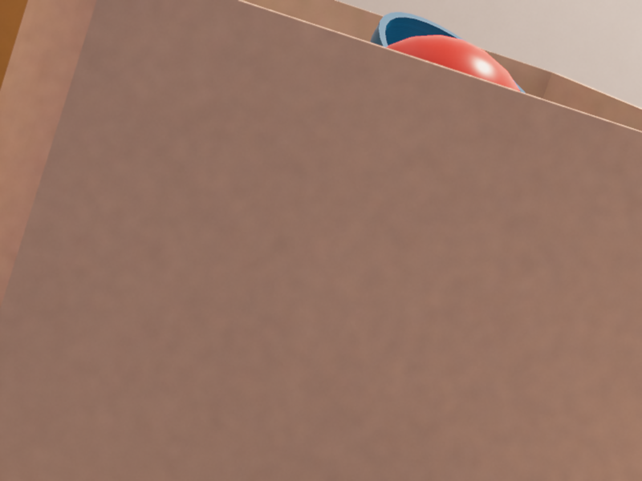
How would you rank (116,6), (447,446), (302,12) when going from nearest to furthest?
(116,6) → (447,446) → (302,12)

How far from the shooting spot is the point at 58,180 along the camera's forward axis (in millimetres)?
533

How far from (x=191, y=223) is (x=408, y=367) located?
0.079m

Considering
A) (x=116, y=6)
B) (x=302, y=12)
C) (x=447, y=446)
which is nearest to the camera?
(x=116, y=6)

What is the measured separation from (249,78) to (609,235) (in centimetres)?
11.8

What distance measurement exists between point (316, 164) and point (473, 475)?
0.354ft

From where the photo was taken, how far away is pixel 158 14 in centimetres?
52.8

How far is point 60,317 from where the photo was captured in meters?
0.541

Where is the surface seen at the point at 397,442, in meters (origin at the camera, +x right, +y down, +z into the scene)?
(0.023, 0.060, 0.567)

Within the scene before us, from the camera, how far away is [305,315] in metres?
0.553

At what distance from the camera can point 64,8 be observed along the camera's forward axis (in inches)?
25.16

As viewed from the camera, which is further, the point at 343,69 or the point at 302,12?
the point at 302,12

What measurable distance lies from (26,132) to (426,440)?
178 mm

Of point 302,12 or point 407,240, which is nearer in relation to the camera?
point 407,240

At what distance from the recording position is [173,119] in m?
0.535

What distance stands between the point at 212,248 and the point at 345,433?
0.070 metres

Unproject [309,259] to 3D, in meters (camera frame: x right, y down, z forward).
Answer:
(-0.003, 0.005, 0.550)

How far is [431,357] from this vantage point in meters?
0.563

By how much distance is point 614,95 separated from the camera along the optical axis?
135.12 inches

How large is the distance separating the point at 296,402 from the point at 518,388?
0.222 feet

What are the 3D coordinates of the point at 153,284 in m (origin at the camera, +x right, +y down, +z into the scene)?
(-0.048, 0.013, 0.544)

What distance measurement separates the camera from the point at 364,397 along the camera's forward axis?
0.562 m
